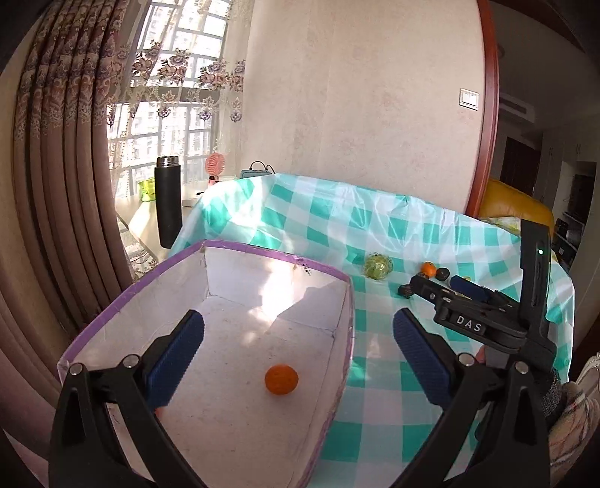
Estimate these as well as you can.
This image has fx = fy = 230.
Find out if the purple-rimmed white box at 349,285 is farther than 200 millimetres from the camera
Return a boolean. true
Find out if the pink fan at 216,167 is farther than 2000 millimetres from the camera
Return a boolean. false
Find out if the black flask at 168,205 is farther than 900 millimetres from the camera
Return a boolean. false
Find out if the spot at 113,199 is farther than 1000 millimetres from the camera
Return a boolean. false
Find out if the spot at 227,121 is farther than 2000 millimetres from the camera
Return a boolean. false
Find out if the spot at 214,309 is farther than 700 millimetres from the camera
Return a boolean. false
